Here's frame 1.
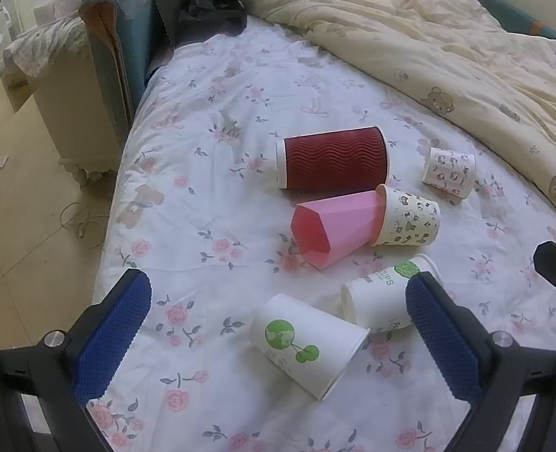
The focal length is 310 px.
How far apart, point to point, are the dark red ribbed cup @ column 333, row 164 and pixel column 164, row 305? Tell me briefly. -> That's roughly 23.2 cm.
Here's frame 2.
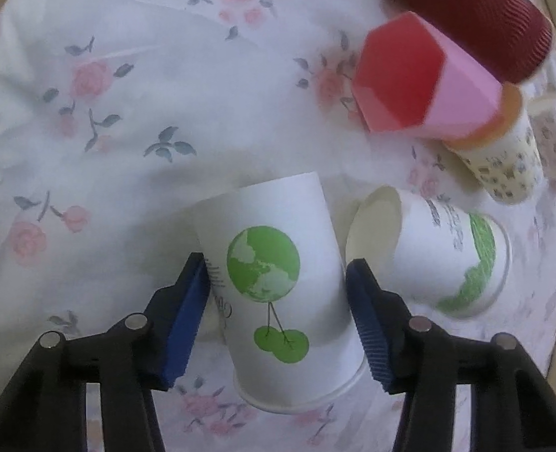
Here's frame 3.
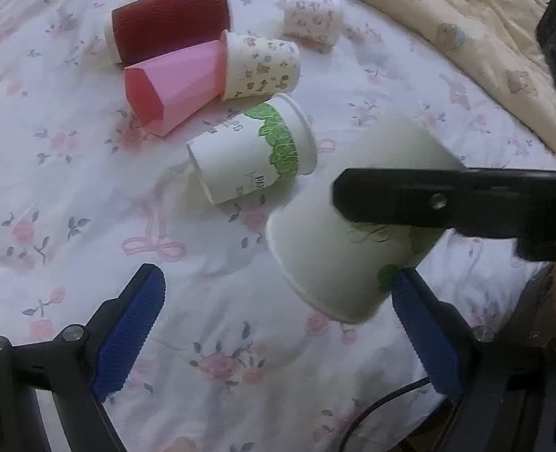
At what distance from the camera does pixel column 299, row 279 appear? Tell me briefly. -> Approximately 11.9 cm.
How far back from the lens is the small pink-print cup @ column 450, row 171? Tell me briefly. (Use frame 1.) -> 37.3 cm or so.
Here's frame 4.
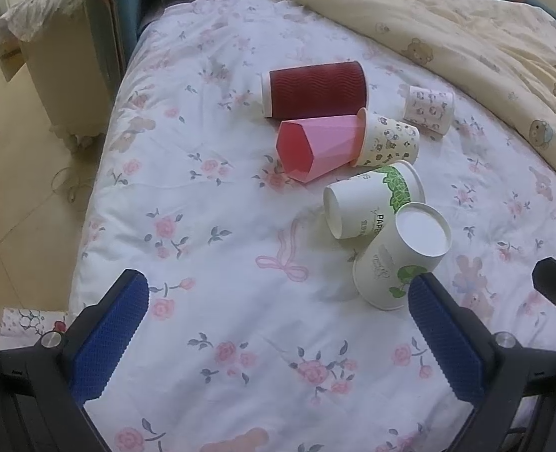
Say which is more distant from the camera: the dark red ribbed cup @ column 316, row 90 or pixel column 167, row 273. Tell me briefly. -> Probably the dark red ribbed cup @ column 316, row 90.
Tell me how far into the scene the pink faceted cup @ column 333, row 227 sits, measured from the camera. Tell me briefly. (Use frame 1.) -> I'd say 28.4 cm.
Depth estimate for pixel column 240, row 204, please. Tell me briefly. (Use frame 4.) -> That's 30.5 cm.
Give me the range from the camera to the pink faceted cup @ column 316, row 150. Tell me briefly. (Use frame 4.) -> That's 28.8 cm.
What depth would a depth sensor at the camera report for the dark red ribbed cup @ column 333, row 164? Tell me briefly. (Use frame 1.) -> It's 33.6 cm away.
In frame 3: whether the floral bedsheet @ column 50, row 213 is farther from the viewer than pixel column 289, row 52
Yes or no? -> No
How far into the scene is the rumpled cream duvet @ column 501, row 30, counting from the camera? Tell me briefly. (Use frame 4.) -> 57.7 cm from the camera.
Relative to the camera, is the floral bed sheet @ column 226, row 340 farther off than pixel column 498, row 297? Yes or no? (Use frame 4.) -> No
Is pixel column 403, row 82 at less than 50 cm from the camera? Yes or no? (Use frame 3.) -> Yes
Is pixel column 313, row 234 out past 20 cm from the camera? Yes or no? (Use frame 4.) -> Yes
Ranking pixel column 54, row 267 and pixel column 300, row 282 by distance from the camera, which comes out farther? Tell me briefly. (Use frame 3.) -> pixel column 54, row 267
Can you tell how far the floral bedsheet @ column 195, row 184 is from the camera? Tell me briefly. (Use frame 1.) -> It's 36.2 cm away.
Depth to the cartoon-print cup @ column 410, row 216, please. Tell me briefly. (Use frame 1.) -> About 30.3 cm.
